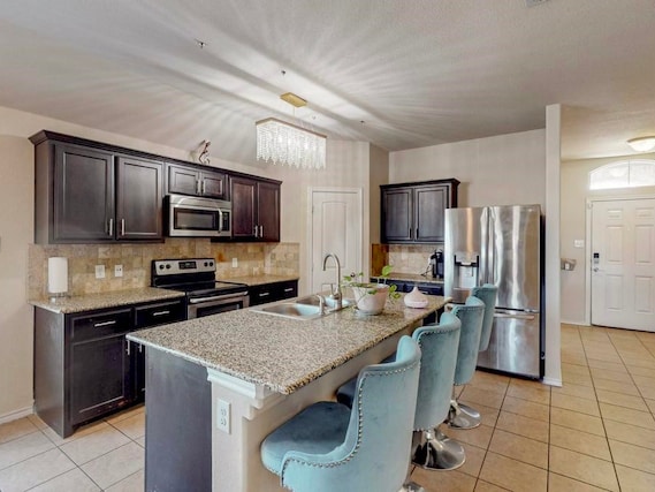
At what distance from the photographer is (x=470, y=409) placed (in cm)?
293

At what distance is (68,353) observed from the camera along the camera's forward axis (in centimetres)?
242

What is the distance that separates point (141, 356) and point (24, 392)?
0.93 metres

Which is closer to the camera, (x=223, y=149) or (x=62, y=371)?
(x=62, y=371)

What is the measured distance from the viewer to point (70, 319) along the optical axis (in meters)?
2.42

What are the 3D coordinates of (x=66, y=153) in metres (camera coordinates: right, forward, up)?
(-2.00, 2.64, 0.70)

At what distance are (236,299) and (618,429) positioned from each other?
3.33 metres

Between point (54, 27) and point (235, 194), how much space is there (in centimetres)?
224

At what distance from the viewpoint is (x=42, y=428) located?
2.56m

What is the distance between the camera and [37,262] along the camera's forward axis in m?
2.79

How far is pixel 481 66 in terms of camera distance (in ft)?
8.80

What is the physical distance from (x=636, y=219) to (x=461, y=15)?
511 cm

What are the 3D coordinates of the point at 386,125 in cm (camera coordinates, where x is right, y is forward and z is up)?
(65, 399, 134)

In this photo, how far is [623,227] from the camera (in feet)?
18.0

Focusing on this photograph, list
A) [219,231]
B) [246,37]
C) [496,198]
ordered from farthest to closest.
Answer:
[496,198] → [219,231] → [246,37]

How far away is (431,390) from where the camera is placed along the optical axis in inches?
69.3

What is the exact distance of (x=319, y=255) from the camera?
4628 millimetres

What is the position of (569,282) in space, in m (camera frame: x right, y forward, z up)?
(3.89, 5.91, -0.59)

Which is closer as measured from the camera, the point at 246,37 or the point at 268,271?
the point at 246,37

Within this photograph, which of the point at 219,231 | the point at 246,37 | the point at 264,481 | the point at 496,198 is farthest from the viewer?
the point at 496,198

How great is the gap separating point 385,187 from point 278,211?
58.6 inches

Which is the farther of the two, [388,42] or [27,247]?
[27,247]

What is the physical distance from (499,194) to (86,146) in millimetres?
4407
